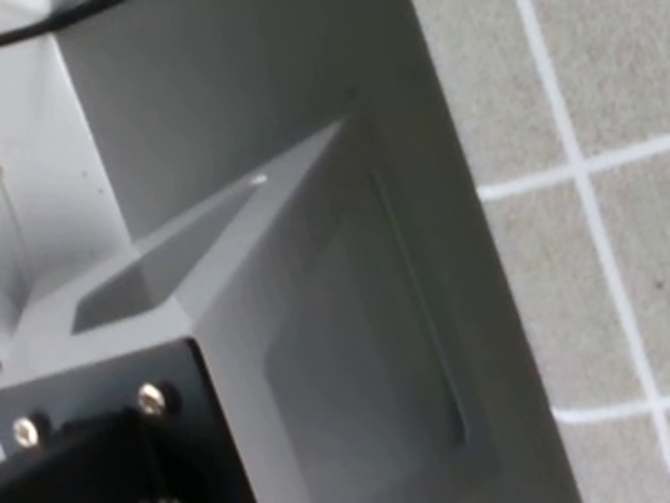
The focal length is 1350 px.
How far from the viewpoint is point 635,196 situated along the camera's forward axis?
18.5 cm

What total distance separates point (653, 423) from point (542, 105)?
48 mm

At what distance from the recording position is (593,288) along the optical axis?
0.19 m

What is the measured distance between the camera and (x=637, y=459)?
0.625 ft

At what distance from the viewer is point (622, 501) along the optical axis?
0.19 meters

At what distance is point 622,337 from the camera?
0.19m

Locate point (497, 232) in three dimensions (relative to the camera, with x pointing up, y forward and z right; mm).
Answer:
(3, 196, 24)

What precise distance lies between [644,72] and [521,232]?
29 millimetres

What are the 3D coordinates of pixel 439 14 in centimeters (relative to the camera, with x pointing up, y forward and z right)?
(3.4, 19.3, 1.5)

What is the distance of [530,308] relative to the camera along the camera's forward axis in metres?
0.19

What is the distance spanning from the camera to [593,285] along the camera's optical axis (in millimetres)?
190

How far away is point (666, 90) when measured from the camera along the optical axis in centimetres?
18.1

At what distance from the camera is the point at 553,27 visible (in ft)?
0.61

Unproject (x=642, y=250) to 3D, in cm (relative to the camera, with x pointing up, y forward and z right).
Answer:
(0.0, 18.6, 4.3)
